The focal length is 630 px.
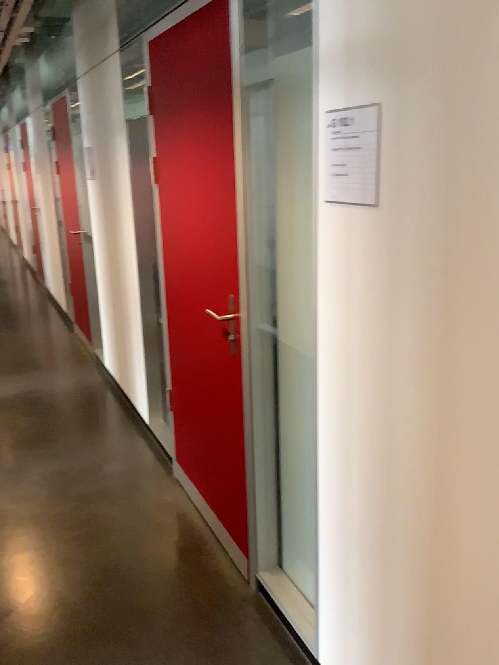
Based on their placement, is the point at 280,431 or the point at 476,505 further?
the point at 280,431

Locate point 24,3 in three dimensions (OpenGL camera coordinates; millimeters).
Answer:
(-1042, 1523, -2877)

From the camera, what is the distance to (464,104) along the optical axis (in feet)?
3.63

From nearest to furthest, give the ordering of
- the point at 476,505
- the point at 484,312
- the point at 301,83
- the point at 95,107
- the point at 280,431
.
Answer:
1. the point at 484,312
2. the point at 476,505
3. the point at 301,83
4. the point at 280,431
5. the point at 95,107

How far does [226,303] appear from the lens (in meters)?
2.31

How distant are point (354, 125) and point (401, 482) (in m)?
0.81

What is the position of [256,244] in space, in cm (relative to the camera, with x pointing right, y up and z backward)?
(2, 29, -205)

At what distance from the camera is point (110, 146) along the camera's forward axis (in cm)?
371

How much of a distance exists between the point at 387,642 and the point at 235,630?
80cm

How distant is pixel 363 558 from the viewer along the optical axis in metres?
1.66

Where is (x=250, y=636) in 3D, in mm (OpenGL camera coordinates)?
(2, -1045, -2210)

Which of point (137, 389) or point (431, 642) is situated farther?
point (137, 389)

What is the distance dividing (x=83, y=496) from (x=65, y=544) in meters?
0.39

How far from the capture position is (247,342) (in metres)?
2.16

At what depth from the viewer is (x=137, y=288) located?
3730 millimetres

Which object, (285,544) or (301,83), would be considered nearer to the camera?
(301,83)

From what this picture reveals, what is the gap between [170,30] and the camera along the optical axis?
8.19 ft

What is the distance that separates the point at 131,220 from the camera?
12.1 ft

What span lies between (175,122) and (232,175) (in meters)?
0.66

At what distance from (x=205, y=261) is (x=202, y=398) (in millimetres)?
620

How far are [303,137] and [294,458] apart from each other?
3.49 feet

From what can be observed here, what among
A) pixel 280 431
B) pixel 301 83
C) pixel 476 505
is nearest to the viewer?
pixel 476 505

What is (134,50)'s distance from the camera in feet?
11.0
